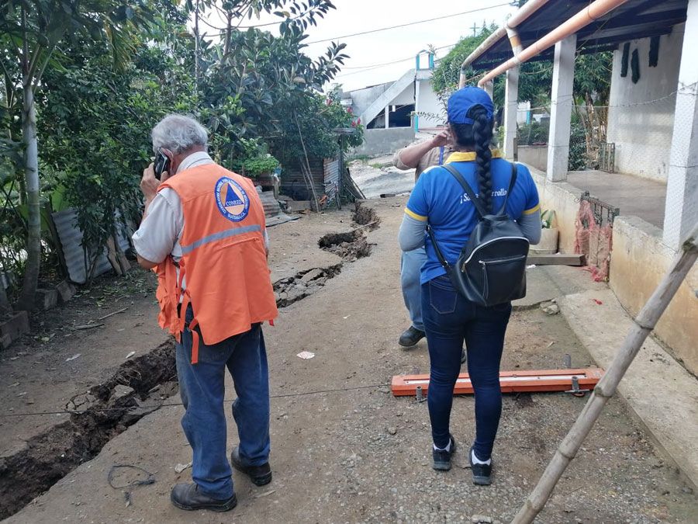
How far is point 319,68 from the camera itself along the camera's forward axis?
43.2 feet

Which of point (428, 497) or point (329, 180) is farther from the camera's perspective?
point (329, 180)

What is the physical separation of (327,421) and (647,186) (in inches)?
283

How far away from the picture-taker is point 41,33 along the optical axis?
180 inches

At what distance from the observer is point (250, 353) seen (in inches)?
109

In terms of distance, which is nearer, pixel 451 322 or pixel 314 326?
pixel 451 322

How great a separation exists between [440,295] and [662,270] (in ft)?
7.78

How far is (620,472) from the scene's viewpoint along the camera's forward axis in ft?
8.98

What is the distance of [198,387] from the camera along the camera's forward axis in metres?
2.61

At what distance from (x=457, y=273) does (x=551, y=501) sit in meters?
1.16

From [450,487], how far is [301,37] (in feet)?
36.6

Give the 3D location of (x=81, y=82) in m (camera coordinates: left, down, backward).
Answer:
(2.77, -1.86, -5.73)

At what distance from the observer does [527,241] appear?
2.44m

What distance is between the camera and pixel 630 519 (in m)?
2.43

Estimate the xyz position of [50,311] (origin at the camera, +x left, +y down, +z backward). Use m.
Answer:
(3.24, 0.54, -6.00)

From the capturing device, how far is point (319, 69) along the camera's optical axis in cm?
1316

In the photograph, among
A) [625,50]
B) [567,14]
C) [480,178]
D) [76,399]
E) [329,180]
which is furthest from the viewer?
[329,180]

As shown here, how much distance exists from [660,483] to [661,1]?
6085 mm

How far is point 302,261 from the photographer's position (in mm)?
8383

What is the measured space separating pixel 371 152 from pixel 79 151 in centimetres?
2637

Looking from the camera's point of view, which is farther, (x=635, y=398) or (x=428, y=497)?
(x=635, y=398)

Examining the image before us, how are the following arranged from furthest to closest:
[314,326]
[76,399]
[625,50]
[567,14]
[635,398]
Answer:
[625,50]
[567,14]
[314,326]
[76,399]
[635,398]

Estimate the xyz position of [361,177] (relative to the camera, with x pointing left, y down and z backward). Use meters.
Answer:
(-0.54, -3.81, -24.89)
